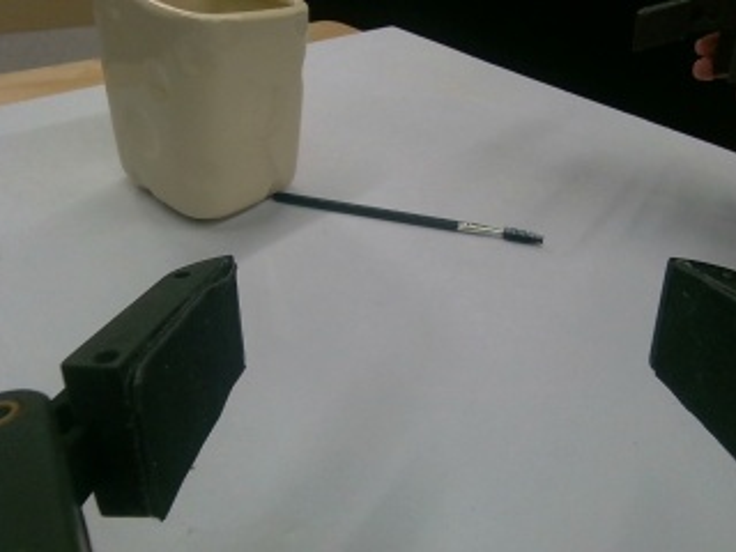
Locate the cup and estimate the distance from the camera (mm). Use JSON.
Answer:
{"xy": [201, 97], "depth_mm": 229}

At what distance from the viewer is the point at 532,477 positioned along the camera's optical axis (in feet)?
0.627

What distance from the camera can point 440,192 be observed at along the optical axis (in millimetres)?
350

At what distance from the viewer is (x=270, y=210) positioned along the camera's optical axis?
301 millimetres

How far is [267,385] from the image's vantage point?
0.678 ft

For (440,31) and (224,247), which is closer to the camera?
(224,247)

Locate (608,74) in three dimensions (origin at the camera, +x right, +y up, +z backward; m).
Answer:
(0.320, 0.268, -0.644)

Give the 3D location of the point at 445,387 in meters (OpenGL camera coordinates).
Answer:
(0.034, -0.049, -0.219)

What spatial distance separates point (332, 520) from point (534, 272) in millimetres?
188

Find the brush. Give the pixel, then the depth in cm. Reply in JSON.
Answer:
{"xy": [408, 217], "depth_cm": 31.3}

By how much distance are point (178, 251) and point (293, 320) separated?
0.247 ft

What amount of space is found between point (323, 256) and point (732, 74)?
0.232 metres

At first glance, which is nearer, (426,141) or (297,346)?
(297,346)

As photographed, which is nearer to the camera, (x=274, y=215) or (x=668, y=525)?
(x=668, y=525)

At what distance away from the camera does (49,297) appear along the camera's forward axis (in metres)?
0.225

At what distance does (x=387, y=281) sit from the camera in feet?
0.877

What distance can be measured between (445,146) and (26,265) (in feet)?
0.972

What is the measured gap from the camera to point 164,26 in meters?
0.213

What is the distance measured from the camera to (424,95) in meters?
0.485
